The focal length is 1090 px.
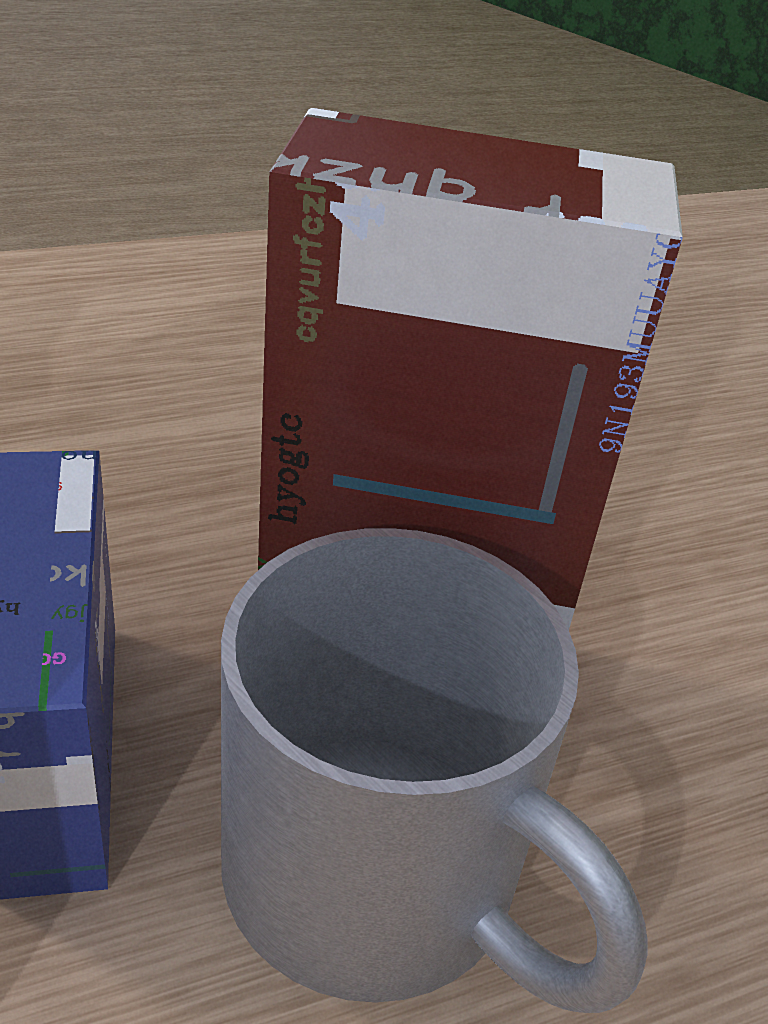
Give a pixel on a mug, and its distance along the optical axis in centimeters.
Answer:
[410,705], 30.4 centimeters

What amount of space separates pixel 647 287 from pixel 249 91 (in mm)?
2678

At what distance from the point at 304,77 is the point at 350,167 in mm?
2783

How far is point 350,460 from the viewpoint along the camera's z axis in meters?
0.277

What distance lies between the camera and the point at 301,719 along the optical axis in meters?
0.300

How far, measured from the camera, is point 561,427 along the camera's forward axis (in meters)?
0.260

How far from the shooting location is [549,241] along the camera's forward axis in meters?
0.232

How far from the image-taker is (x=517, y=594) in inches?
10.22

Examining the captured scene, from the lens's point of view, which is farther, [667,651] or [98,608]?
[667,651]

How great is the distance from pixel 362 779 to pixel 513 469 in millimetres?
93

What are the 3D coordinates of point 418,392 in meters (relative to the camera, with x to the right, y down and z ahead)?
(0.008, -0.029, 0.261)

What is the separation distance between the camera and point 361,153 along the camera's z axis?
24.3 centimetres

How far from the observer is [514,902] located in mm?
285

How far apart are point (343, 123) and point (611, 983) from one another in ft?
0.647

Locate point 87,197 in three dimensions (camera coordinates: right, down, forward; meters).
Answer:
(-0.585, -0.620, 2.156)

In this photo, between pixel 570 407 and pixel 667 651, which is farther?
pixel 667 651

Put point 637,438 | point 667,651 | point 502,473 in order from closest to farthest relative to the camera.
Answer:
point 502,473 < point 667,651 < point 637,438

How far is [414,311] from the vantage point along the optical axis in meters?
0.248
